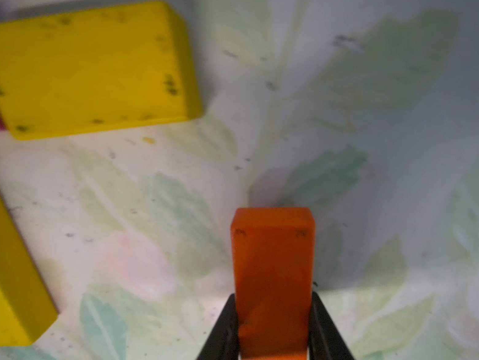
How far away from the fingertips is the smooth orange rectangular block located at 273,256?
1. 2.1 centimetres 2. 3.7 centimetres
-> 2.
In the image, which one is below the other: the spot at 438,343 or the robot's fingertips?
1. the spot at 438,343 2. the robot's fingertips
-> 1.
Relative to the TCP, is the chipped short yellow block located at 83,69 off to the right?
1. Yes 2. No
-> 2.
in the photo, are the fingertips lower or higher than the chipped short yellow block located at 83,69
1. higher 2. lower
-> 2.
